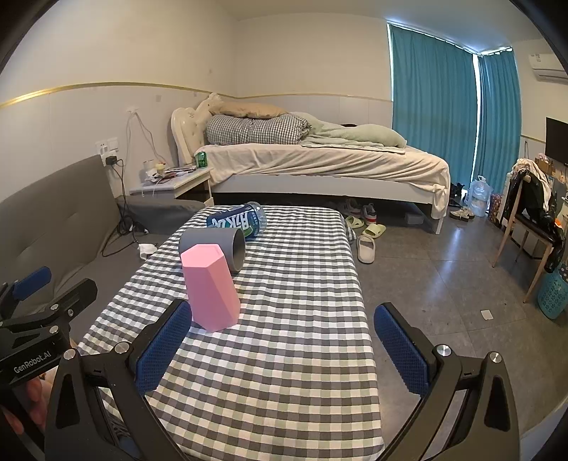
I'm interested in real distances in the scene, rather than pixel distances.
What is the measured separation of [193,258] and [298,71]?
306.9 cm

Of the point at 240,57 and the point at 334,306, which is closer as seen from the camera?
the point at 334,306

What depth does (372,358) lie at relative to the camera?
20.3 cm

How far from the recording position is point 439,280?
3.344ft

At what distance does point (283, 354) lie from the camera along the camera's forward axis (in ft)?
0.709

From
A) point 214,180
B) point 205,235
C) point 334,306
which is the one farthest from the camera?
point 214,180

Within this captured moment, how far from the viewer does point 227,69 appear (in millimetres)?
2165

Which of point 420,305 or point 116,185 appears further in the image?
point 116,185

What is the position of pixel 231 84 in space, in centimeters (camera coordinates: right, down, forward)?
(-68.0, -191.4, 235.3)

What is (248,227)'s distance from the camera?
42.6cm

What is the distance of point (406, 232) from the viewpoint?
153.2cm

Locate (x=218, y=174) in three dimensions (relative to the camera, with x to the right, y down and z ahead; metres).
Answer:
(-0.485, -0.421, 1.551)

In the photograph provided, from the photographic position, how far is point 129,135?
3.413 feet

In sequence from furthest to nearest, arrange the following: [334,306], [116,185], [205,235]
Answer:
[116,185] > [205,235] > [334,306]

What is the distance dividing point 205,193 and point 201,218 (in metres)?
1.057

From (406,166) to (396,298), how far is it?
926 mm

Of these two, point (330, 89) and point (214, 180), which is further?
point (330, 89)

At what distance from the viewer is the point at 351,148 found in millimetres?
1412

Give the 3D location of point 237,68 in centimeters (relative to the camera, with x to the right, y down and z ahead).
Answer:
(-64.2, -228.8, 242.7)

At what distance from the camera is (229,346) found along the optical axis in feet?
0.740

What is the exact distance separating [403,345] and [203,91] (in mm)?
2417

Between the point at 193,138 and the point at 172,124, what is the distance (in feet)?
0.755

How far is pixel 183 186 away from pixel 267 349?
1197 millimetres
